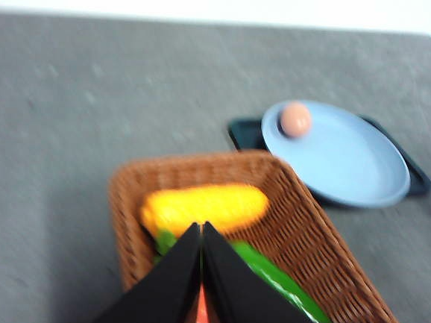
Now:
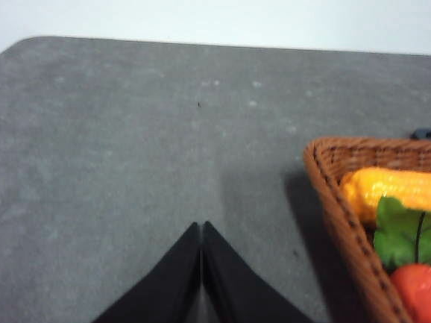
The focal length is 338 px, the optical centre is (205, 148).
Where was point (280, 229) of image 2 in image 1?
[99, 246]
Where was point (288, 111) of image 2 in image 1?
[126, 105]
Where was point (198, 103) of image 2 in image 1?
[29, 101]
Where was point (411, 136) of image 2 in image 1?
[230, 126]
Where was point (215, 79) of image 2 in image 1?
[52, 66]
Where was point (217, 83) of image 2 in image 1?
[53, 71]
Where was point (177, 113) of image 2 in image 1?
[2, 119]
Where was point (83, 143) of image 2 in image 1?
out of view
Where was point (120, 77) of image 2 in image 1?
out of view
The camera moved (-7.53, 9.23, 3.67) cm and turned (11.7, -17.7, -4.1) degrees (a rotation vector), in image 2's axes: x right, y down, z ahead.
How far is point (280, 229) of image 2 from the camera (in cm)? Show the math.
Same point in image 1: (99, 246)
Lens distortion: small
Without the rotation = (99, 246) rotated by (-11.7, 17.7, 4.1) degrees = (194, 315)
Disparity in x = 194 − 280 = -86 px
Pixels from centre = 194 − 205 = -11 px
Depth = (focal length × move right − pixels from centre × move ahead) ÷ disparity = (338 × (-7.53) − (-11) × 3.67) ÷ (-86) = (-2545.14 − (-40.37)) ÷ (-86) = -2504.77 ÷ (-86) = 29.1 cm
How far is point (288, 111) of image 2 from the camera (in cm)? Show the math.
Same point in image 1: (126, 105)
Lens distortion: small
Without the rotation = (126, 105) rotated by (-11.7, 17.7, 4.1) degrees = (233, 173)
Disparity in y = 173 − 111 = 62 px
Pixels from centre = 173 − 148 = 25 px
Depth = (focal length × move down − pixels from centre × move ahead) ÷ disparity = (338 × 9.23 − 25 × 3.67) ÷ 62 = (3119.74 − 91.75) ÷ 62 = 3027.99 ÷ 62 = 48.8 cm
